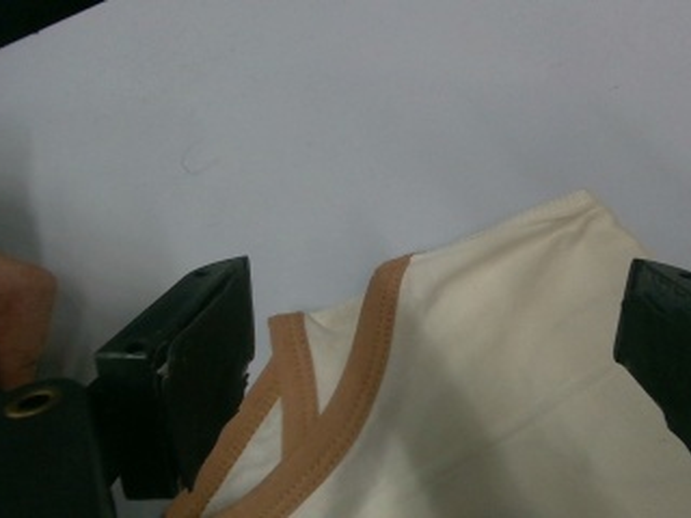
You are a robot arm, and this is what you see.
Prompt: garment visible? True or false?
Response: true

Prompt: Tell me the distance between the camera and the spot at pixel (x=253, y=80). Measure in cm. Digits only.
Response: 24.0

